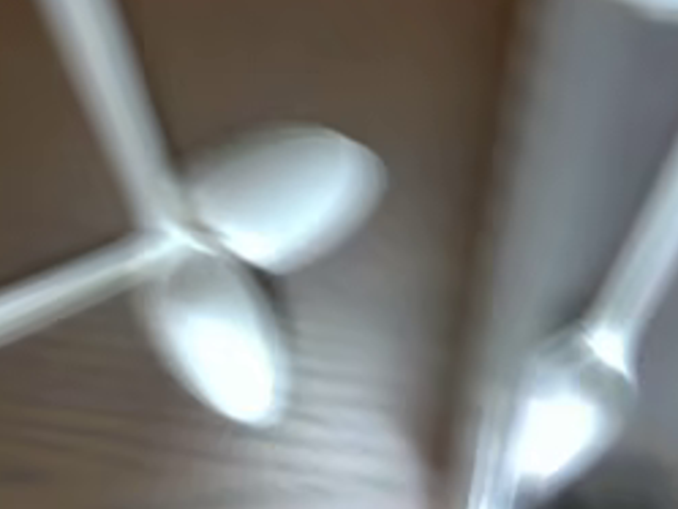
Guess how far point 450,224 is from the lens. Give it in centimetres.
26.2 cm or so.
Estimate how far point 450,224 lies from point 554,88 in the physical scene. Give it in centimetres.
Approximately 4.9 cm.
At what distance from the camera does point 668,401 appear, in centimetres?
Depth: 28.1 cm.
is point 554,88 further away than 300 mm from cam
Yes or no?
no
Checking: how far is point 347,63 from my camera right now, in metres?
Depth: 0.246 m.
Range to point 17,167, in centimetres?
The depth is 25.6 cm.
